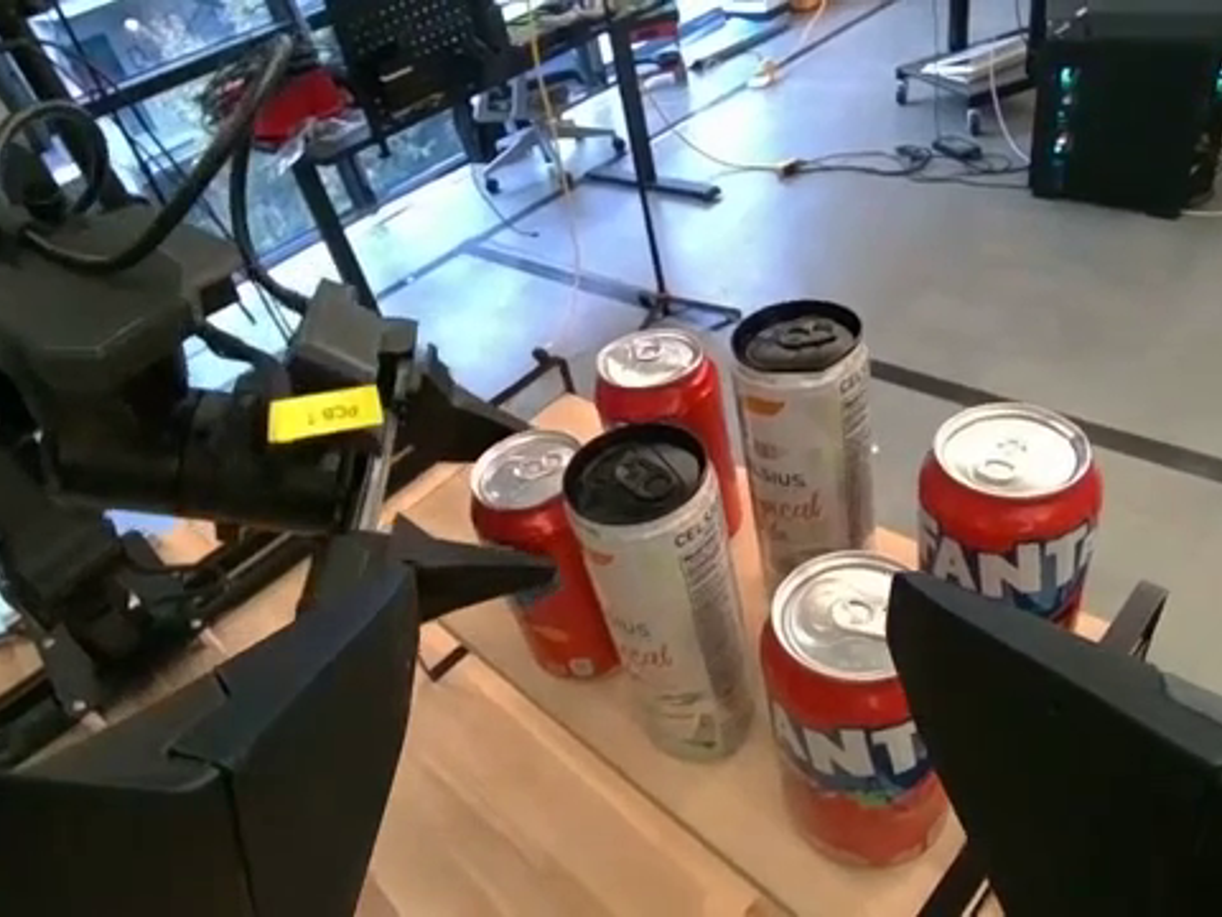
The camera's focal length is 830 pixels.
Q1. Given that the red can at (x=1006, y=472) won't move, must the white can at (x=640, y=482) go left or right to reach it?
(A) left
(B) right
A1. (B)

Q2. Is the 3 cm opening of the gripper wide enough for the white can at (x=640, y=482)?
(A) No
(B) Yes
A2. (A)

